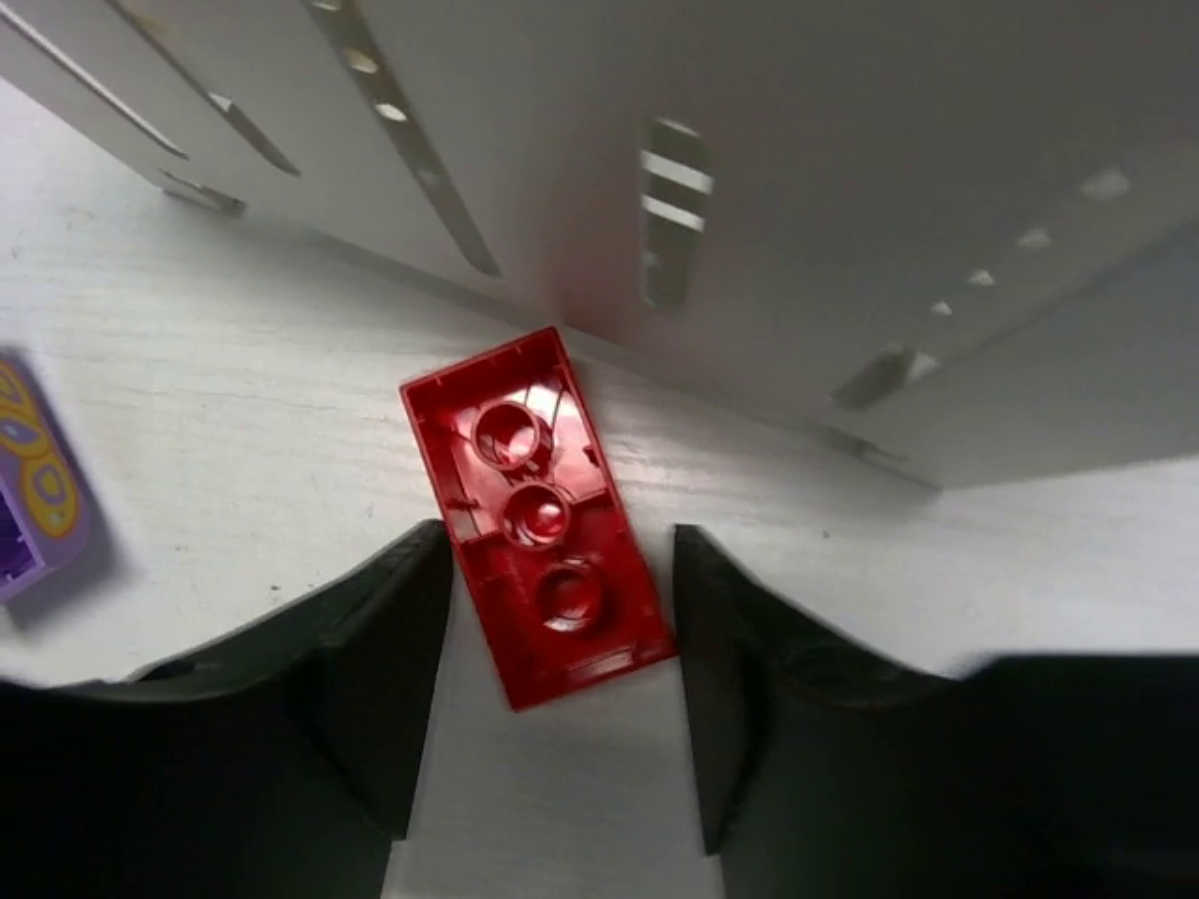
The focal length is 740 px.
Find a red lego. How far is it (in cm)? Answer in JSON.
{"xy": [559, 581], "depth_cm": 14.7}
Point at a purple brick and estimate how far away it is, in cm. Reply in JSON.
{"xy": [44, 504], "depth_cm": 14.8}
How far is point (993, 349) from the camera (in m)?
0.08
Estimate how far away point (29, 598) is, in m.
0.17
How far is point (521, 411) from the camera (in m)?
0.15
